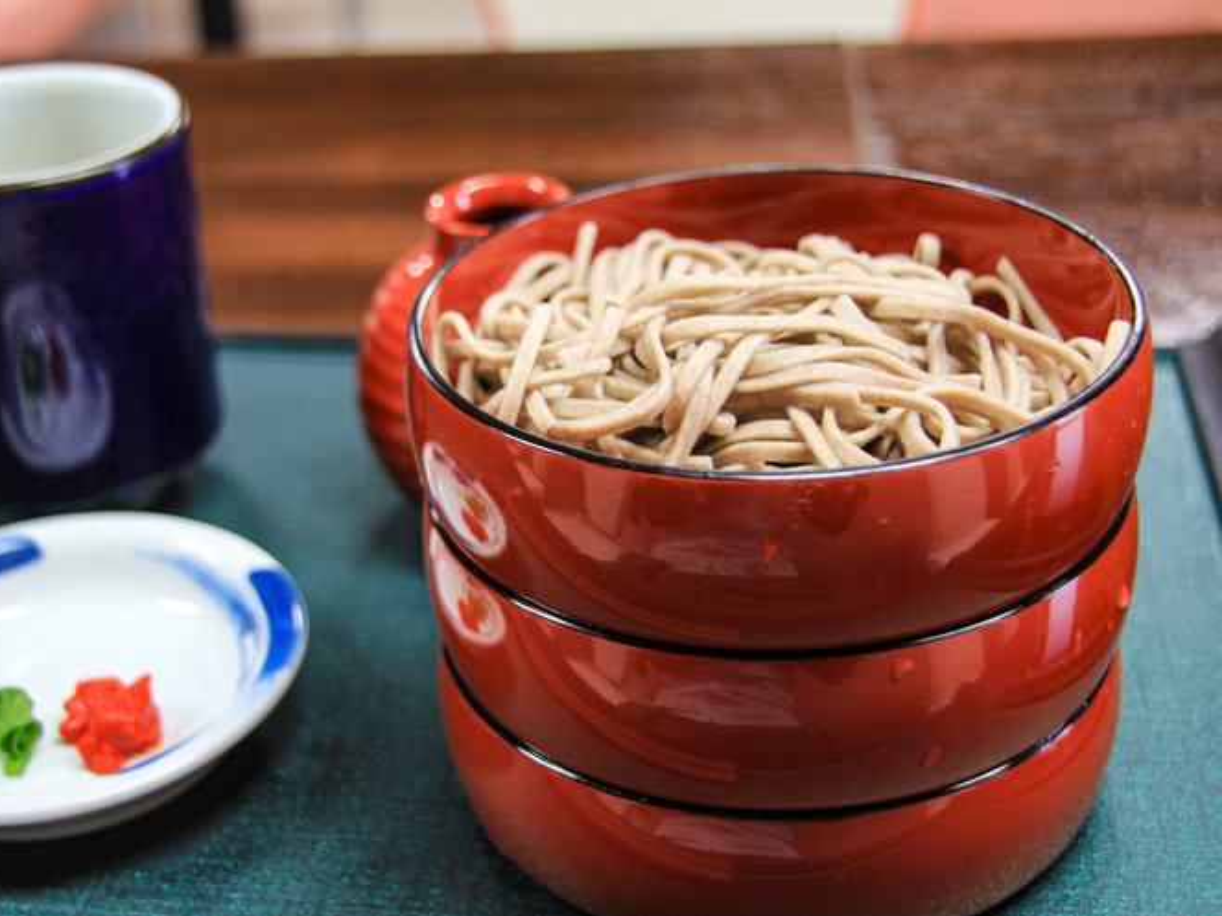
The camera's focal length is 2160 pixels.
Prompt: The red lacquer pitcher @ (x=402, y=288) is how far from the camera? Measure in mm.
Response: 498

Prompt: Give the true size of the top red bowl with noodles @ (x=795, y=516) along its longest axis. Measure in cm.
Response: 12

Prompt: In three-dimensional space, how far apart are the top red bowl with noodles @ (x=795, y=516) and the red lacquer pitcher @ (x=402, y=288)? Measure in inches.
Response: 7

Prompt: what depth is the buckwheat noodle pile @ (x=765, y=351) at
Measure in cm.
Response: 39

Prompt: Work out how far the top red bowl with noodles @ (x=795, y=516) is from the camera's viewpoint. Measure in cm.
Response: 35

